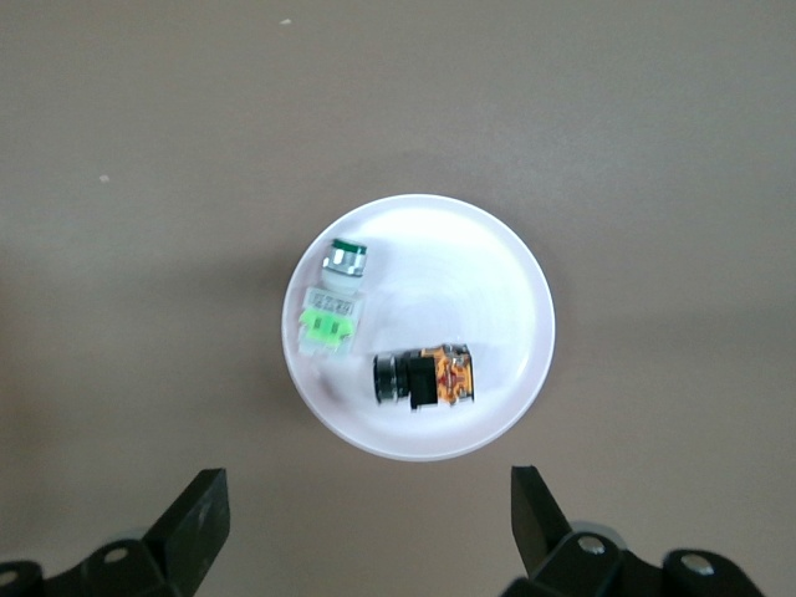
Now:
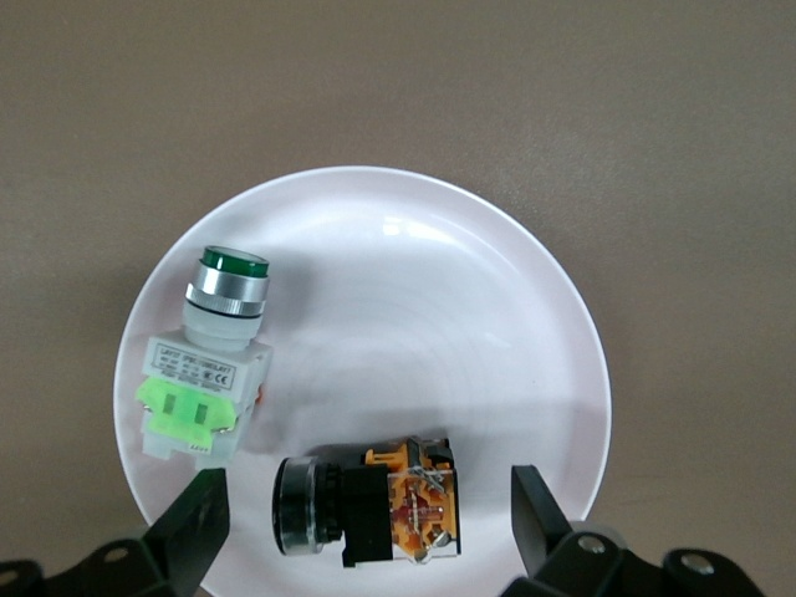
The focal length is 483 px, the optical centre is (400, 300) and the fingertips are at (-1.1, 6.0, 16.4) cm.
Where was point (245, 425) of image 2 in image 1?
[353, 337]
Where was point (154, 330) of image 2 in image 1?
[304, 284]
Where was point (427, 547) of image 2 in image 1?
[455, 397]
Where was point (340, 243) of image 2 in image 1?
[404, 235]
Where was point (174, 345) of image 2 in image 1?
[321, 290]
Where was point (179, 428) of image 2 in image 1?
[323, 336]
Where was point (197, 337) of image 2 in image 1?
[331, 287]
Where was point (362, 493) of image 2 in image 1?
[421, 368]
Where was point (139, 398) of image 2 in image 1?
[301, 320]
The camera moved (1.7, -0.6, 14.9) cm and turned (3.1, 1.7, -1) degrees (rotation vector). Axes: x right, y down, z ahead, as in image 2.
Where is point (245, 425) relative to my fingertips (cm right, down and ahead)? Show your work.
In image 1: (353, 337)
Lens distortion: small
Without the rotation = (353, 337) rotated by (-3.1, -1.7, 1) degrees = (337, 363)
Shift in x = 337 - 245 = 92 px
Pixels from centre = 337 - 400 = -63 px
Depth = (focal length * move right - pixels from centre * move ahead) / shift = (483 * 1.7 - (-63) * 14.9) / 92 = (821.1 - (-938.7)) / 92 = 1759.8 / 92 = 19.1 cm
Right of the camera = (x - centre x) * depth / focal length = (245 - 400) * 19.1 / 483 = -6.1 cm
Down from the camera = (y - centre y) * depth / focal length = (425 - 300) * 19.1 / 483 = 4.9 cm
Offset = (right, down, depth) - fingertips = (-6.1, 4.9, 19.1) - (-1.1, 6.0, 16.4) = (-5.0, -1.1, 2.7) cm
Would closing now pinch that exact spot? no
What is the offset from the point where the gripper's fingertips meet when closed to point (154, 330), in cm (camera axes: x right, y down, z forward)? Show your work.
In image 1: (304, 284)
Lens distortion: small
Without the rotation = (304, 284) rotated by (-3.1, -1.7, 1) degrees = (289, 308)
Shift in x = 289 - 154 = 135 px
Pixels from centre = 289 - 400 = -111 px
Depth = (focal length * move right - pixels from centre * move ahead) / shift = (483 * 1.7 - (-111) * 14.9) / 135 = (821.1 - (-1653.9)) / 135 = 2475 / 135 = 18.3 cm
Right of the camera = (x - centre x) * depth / focal length = (154 - 400) * 18.3 / 483 = -9.3 cm
Down from the camera = (y - centre y) * depth / focal length = (330 - 300) * 18.3 / 483 = 1.1 cm
Offset = (right, down, depth) - fingertips = (-9.3, 1.1, 18.3) - (-1.1, 6.0, 16.4) = (-8.2, -4.9, 1.9) cm
Would closing now pinch that exact spot? no
